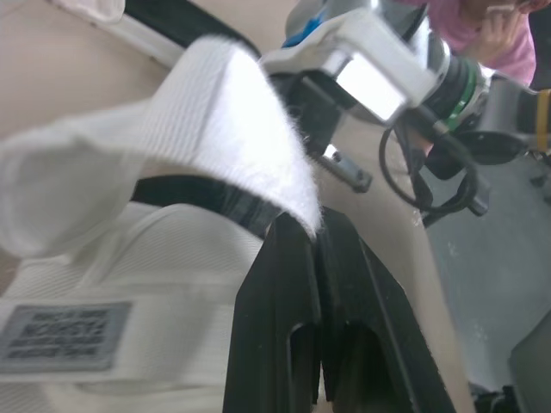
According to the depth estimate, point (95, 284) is 4.9 in from the camera.
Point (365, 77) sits 5.3 in from the camera.
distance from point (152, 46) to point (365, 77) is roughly 8.2 in
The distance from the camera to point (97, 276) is 5.0 in.
